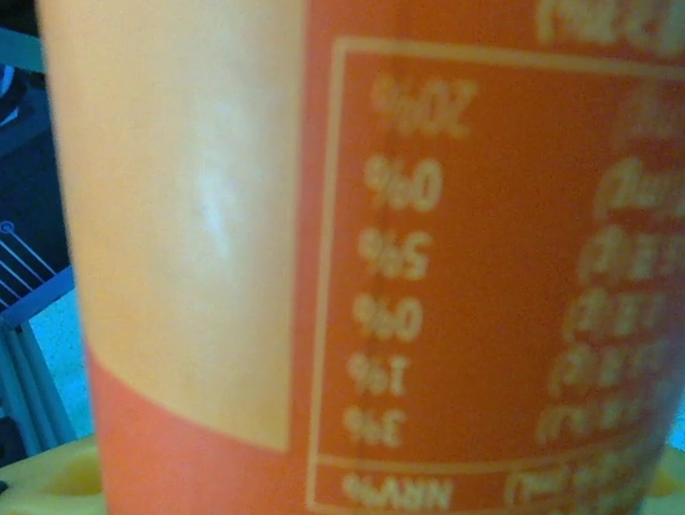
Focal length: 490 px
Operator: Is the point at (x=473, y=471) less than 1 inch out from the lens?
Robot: no
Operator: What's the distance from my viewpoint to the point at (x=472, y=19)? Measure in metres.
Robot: 0.043 metres
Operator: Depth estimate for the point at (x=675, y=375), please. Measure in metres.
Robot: 0.060 metres
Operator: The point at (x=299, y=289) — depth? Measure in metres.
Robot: 0.048 metres
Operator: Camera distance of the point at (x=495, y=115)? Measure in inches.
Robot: 1.7 inches
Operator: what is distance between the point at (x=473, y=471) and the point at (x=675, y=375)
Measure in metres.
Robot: 0.030 metres
